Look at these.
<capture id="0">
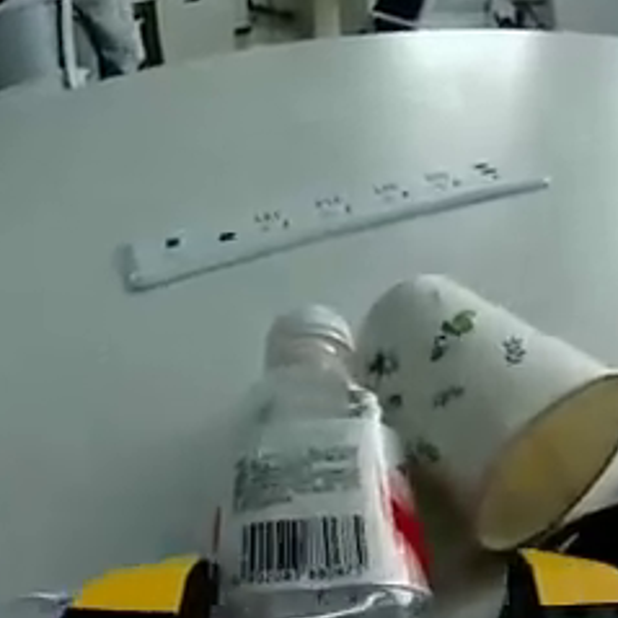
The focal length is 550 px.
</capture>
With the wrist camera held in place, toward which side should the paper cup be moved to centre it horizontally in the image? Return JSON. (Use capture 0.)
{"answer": "left"}

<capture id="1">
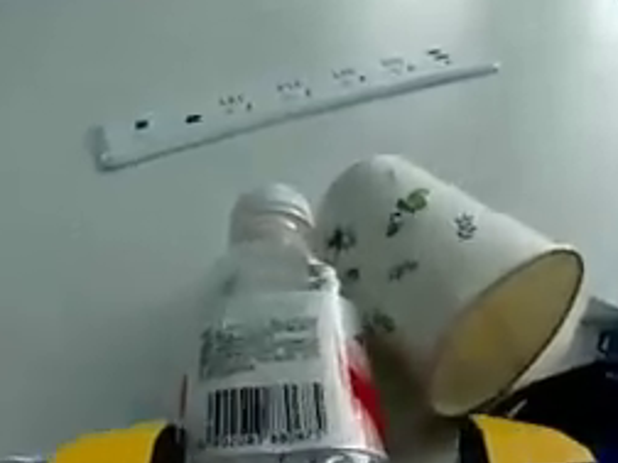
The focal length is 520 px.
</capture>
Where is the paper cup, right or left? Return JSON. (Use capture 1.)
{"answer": "right"}

